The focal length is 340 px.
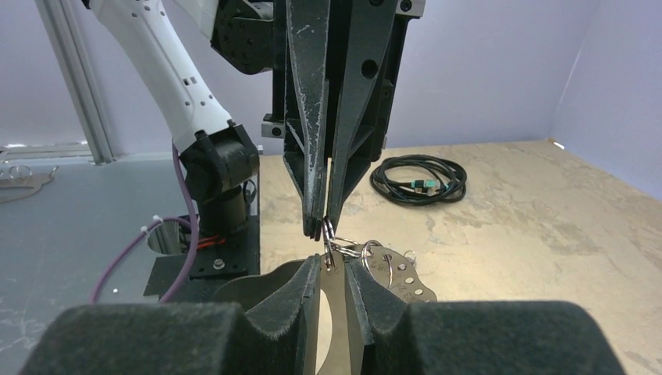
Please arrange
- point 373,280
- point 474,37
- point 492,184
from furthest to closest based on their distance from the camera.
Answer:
1. point 474,37
2. point 492,184
3. point 373,280

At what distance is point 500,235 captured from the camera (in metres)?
0.50

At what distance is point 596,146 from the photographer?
0.75 metres

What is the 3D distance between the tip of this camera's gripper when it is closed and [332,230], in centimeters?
0.9

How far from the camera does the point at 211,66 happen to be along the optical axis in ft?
2.12

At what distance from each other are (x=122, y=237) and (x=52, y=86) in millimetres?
410

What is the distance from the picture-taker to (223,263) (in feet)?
1.38

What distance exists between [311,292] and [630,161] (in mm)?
838

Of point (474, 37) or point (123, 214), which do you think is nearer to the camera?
point (123, 214)

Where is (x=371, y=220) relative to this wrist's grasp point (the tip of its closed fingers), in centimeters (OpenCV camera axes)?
(5.6, 1.8, 38.1)

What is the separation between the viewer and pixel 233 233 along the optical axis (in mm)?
467

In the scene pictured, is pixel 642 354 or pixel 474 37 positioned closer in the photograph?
pixel 642 354

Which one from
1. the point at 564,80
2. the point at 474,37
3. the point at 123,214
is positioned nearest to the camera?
the point at 123,214

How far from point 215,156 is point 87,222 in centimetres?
26.6

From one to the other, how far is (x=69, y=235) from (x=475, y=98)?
0.81 metres

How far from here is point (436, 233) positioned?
0.50m

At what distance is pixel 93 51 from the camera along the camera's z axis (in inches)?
23.07

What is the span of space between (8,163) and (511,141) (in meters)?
1.07

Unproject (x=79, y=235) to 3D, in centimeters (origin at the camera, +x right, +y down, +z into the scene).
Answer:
(-36.1, 6.1, 46.9)

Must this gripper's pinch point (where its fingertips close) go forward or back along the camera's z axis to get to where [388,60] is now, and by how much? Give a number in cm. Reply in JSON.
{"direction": "forward", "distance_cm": 4.4}

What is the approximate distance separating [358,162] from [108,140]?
2.154ft

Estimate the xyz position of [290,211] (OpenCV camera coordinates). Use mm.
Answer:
(-75, 31, 548)

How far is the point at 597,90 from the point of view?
0.73 m

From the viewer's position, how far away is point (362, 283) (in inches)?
4.19

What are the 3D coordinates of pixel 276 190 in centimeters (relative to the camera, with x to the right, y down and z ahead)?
(-10.7, -0.3, 60.2)

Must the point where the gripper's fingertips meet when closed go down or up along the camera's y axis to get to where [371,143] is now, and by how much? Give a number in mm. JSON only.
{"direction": "up", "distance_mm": 56}

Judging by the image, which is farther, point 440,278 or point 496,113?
point 496,113
